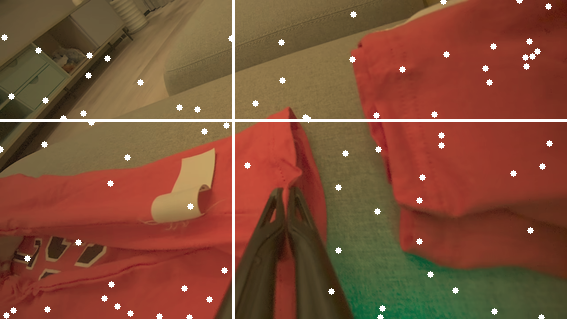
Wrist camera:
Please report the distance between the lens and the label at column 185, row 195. 11.9cm
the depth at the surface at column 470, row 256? 8.3cm
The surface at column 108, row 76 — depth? 190.5cm
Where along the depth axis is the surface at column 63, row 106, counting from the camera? 190.5cm
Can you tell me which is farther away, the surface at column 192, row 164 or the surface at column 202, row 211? the surface at column 192, row 164
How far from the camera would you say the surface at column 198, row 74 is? 45.2cm
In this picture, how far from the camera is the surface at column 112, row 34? 214.5cm
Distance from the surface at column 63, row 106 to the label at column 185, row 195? 273.2cm
